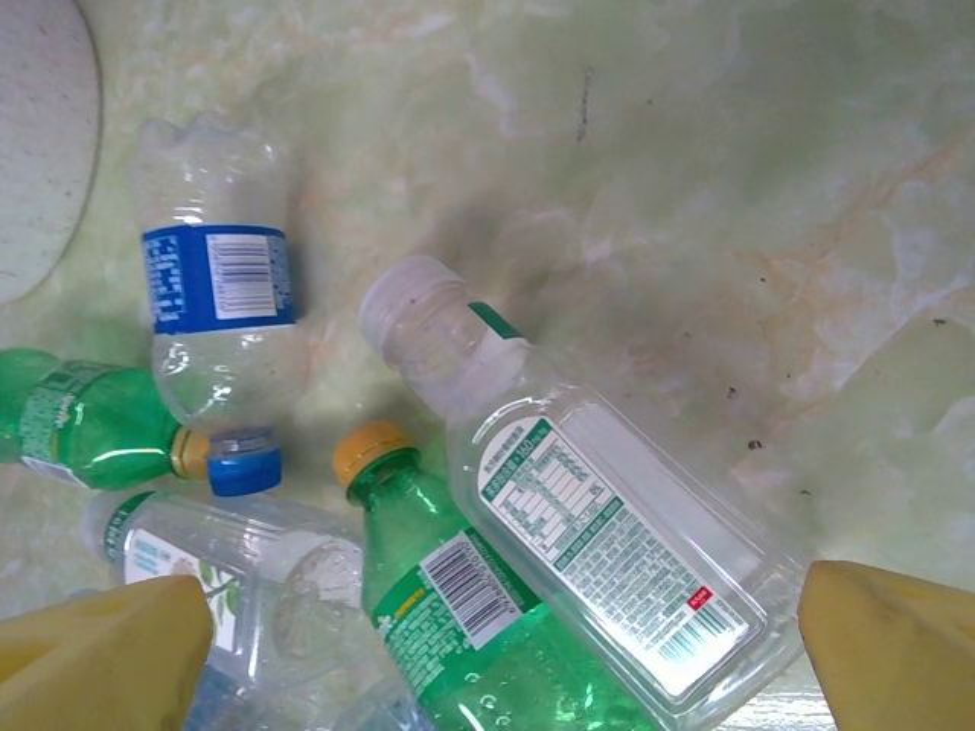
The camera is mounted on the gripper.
(1) If an outpainting tool extended the scene outward past the white-capped bottle at (681, 593), away from the green bottle at (86, 422), which border would grow, right or left?
Solution: right
(2) With x increasing rightward in the image, would sorting the list [the green bottle at (86, 422), the white-capped bottle at (681, 593)] by descending x leave it unchanged?
Solution: no
(3) Which is safer from a crop that removes the bottom part of the photo, the white-capped bottle at (681, 593) or the green bottle at (86, 422)?
Solution: the green bottle
(4) If the white-capped bottle at (681, 593) were moved to exactly where the green bottle at (86, 422) is, would it look smaller in the photo?
Solution: yes
